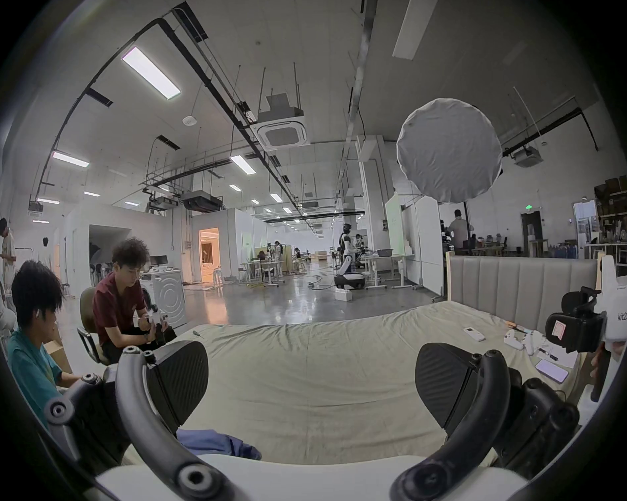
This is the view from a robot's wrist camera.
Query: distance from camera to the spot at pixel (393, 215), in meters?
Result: Approx. 4.345 m
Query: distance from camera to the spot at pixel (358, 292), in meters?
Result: Approx. 3.901 m
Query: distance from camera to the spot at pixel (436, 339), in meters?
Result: Approx. 0.726 m
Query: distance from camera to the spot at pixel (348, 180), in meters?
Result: Approx. 7.421 m
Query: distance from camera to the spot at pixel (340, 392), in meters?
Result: Approx. 0.514 m
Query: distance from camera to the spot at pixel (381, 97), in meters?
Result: Approx. 3.930 m
